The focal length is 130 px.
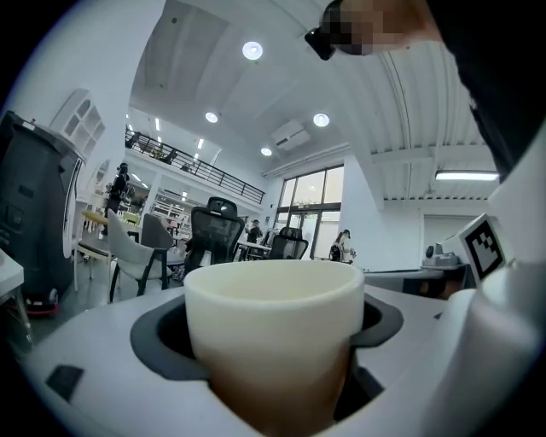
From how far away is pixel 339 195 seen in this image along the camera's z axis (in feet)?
14.322

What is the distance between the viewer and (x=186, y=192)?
539.1 centimetres

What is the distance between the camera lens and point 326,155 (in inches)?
182.95

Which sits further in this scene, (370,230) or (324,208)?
(324,208)

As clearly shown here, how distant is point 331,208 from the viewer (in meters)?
4.451

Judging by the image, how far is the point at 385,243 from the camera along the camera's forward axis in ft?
9.084

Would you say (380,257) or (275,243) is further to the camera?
(380,257)

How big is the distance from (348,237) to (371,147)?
1.845 m

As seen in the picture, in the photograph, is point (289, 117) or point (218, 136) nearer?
point (289, 117)

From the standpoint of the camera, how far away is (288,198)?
6.264 meters

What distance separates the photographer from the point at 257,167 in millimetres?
7238

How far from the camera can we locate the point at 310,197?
5.328 m

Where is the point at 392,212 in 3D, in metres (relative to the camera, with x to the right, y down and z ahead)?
(3.194, -0.218, 2.812)

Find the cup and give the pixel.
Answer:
(273, 333)

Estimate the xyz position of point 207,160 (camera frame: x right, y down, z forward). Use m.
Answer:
(-3.544, -3.128, 6.020)

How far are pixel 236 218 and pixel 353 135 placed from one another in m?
1.751

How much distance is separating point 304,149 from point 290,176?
1550mm

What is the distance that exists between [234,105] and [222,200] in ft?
18.208
